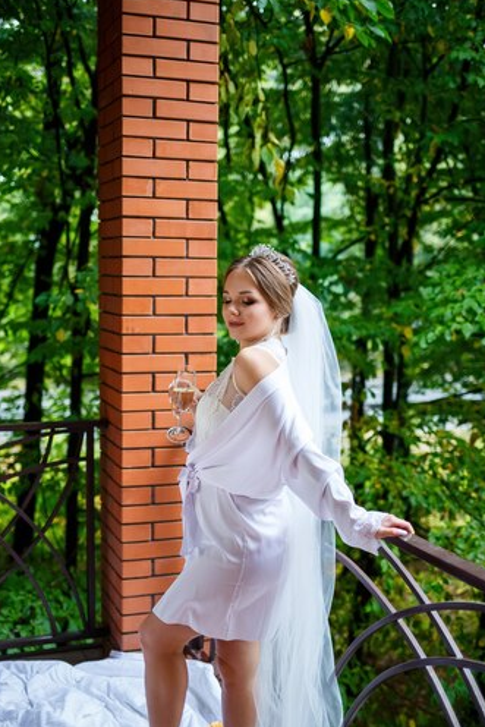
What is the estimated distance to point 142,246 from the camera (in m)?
3.23

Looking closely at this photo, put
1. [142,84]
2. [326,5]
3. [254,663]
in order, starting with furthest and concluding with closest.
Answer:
[326,5], [142,84], [254,663]

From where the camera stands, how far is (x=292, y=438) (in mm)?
2170

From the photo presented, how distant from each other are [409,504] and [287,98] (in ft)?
10.6

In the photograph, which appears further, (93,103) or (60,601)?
(93,103)

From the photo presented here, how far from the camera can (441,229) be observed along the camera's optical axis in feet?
24.0

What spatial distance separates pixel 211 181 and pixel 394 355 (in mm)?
3512

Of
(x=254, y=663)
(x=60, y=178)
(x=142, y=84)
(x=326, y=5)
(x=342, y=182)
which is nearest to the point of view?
(x=254, y=663)

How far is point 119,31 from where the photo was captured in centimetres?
316

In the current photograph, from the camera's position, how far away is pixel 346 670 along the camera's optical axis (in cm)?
586

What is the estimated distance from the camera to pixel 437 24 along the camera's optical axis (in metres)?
5.16

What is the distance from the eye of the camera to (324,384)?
2.45 meters

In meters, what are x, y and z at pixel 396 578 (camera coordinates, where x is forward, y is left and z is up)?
(5.73, -1.07, -1.50)

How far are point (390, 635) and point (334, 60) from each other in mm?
4447

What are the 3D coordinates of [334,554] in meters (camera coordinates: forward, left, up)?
(2.45, -0.28, -0.57)

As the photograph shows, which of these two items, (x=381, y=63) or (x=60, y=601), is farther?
(x=381, y=63)

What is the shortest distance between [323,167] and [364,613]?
3395 millimetres

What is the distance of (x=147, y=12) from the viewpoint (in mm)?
3176

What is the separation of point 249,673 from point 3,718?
111cm

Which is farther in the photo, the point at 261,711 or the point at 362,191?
the point at 362,191

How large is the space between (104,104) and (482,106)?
3485 mm

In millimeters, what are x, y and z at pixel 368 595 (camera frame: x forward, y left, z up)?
(6169, -946, -1743)

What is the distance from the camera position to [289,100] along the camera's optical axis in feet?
21.9
